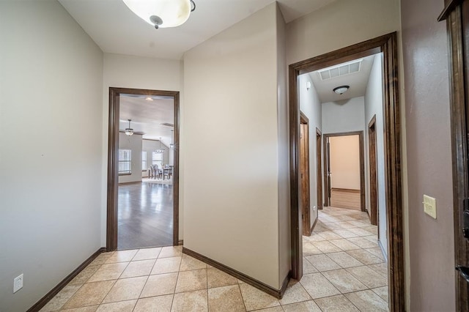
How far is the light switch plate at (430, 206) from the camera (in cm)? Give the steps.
Opposite edges: (424, 194), (435, 219)
True span ~ 15.8 cm
Span in the image = sqrt((435 - 424)**2 + (219 - 194)**2) = 27 px
Focal length ~ 170 px
Distance from the camera = focal length * true span / span in the image = 170 * 15.8 / 27 = 99.5 cm
